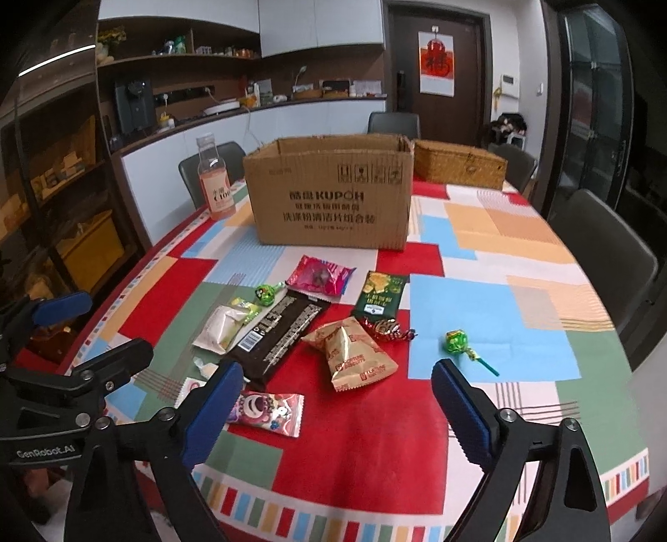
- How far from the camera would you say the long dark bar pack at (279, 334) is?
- approximately 25.3 centimetres
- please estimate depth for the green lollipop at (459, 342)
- approximately 22.7 centimetres
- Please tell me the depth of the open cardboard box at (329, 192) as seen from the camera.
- approximately 32.5 centimetres
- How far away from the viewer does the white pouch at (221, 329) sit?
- approximately 25.3 centimetres
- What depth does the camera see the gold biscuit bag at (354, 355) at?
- approximately 20.9 centimetres
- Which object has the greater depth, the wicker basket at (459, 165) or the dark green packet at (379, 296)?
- the wicker basket
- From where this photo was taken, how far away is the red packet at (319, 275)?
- approximately 31.2 centimetres
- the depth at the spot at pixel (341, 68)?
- approximately 165.5 centimetres
